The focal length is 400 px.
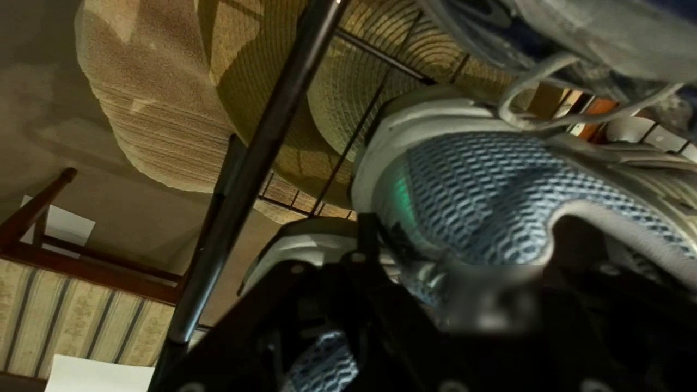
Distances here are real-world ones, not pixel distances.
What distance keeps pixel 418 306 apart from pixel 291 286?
1.40 inches

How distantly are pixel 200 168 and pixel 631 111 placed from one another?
0.476 metres

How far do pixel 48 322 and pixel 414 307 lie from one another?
1.234 m

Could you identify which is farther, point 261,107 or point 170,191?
point 170,191

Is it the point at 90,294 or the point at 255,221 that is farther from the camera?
the point at 255,221

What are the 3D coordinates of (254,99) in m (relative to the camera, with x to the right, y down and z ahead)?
(-0.077, -0.078, 0.316)

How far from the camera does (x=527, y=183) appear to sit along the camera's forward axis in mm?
130

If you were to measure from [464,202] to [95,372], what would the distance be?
131.4cm

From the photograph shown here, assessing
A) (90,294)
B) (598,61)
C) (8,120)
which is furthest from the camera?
(8,120)

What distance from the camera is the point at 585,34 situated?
0.103 m

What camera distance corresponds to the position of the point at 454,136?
0.150 metres

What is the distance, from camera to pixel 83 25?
0.421 metres

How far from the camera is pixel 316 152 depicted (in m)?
0.341

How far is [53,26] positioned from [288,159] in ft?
3.656

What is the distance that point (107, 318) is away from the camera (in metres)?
1.028

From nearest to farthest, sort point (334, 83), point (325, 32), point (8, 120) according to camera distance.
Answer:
1. point (325, 32)
2. point (334, 83)
3. point (8, 120)

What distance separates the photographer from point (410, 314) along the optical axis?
92 millimetres

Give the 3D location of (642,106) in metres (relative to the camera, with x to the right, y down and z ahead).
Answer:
(0.106, -0.033, 0.146)

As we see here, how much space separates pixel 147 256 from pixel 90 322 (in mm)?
440

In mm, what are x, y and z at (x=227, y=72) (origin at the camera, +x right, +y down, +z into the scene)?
(-94, -94, 301)

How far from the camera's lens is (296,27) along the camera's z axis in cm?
31.2

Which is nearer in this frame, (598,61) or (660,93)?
(598,61)

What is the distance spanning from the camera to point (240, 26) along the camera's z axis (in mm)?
302
